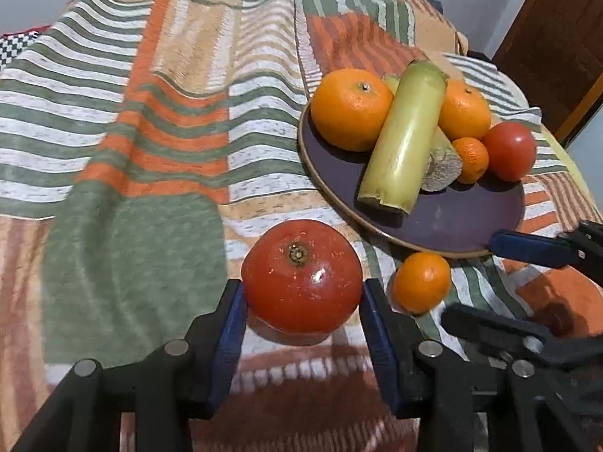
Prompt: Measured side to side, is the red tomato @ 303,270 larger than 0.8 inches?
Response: yes

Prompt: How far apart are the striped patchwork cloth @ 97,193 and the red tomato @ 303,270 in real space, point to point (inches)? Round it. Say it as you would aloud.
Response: five inches

